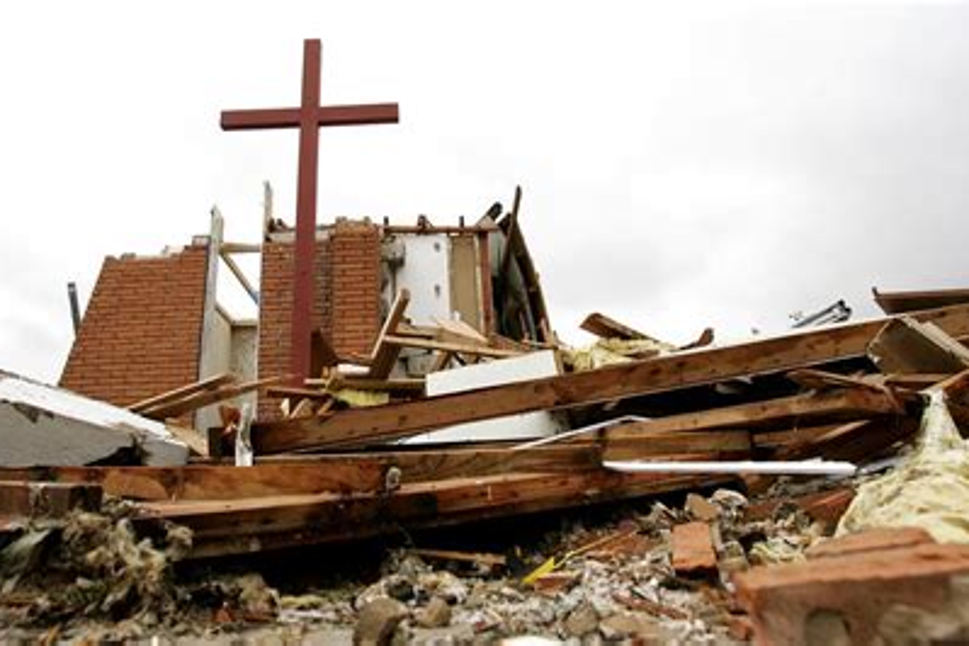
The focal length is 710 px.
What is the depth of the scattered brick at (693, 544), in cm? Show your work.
Opposite edges: (693, 521), (693, 573)
Real span ≈ 17.3 cm
Apparent span = 573 − 521 = 52 px
Distance = focal length × real span / apparent span = 710 × 17.3 / 52 = 236.2 cm
